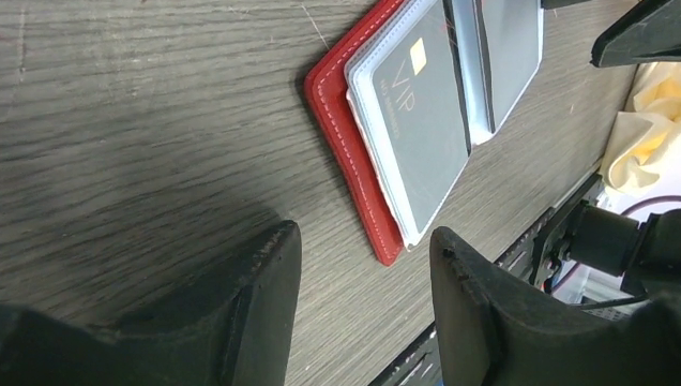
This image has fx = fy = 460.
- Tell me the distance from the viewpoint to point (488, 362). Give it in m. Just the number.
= 0.072
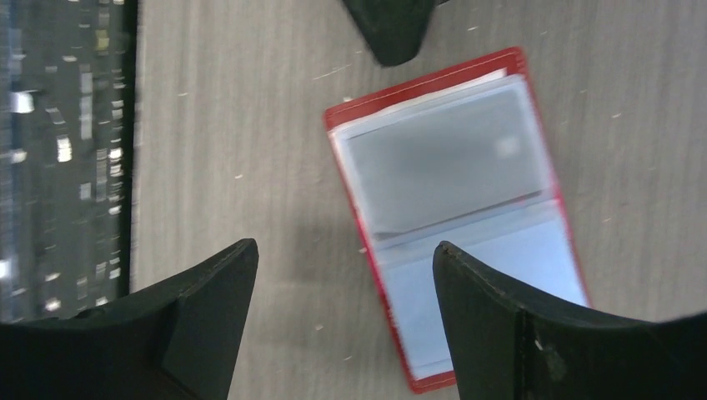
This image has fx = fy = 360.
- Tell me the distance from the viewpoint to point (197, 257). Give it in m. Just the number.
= 0.198
